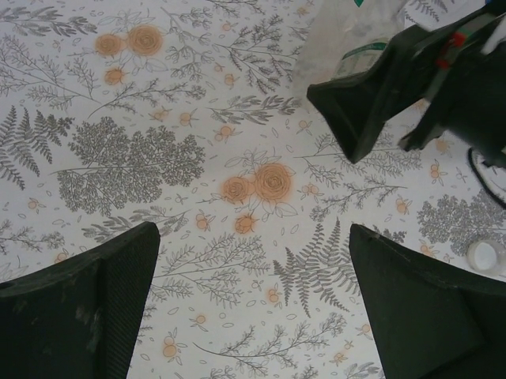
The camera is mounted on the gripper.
| Euclidean distance to the white cap at (484,254) from fingertips | 0.35 m |
